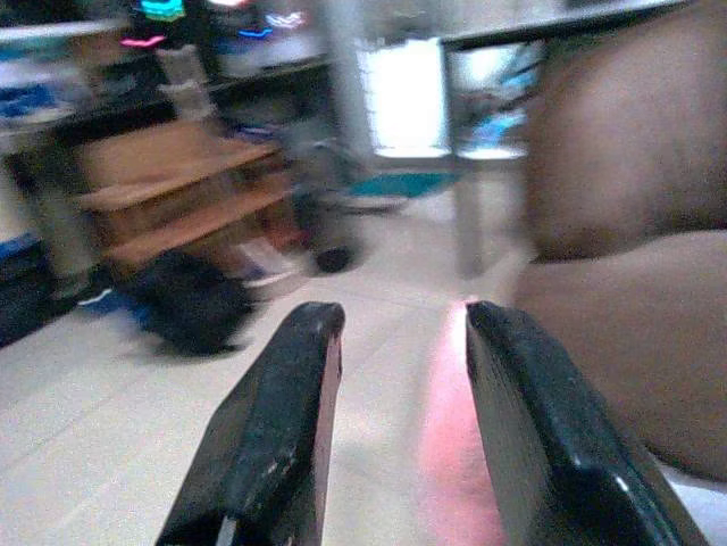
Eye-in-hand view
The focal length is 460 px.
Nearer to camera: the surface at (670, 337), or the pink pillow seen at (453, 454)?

the surface at (670, 337)

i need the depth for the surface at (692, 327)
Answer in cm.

51.0 cm

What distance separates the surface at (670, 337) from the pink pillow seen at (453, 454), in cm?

29.1 cm

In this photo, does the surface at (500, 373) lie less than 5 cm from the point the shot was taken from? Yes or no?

no

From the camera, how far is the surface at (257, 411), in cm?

6.3 cm

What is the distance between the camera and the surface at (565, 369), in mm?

70 mm

